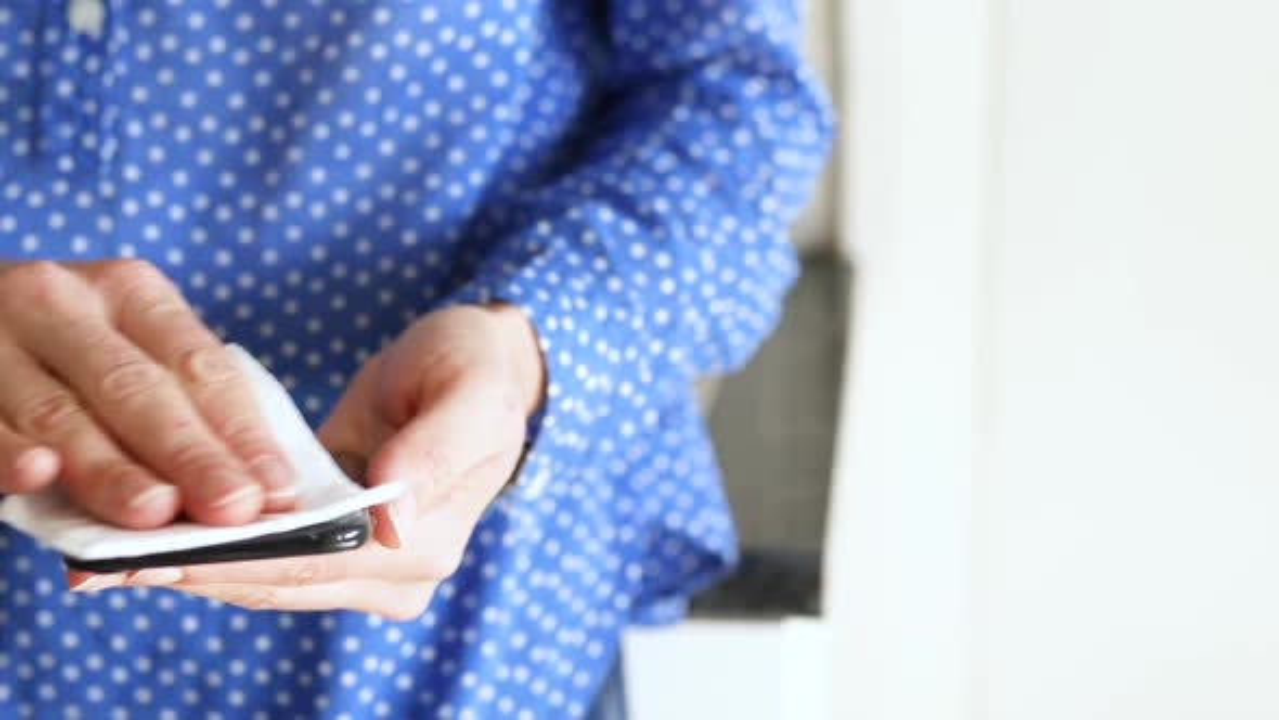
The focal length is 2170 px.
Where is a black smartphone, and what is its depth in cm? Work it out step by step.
Pixel: (248, 549)
Edges: (68, 567), (371, 530)
Apparent size = sqrt((371 - 68)**2 + (567 - 530)**2) = 305 px
Physical size ~ 11.5 cm
Depth = focal length * physical size / apparent size = 2170 * 11.5 / 305 = 81.8 cm
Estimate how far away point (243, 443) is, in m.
0.86
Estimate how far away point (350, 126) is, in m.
1.13
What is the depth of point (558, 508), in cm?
118.9
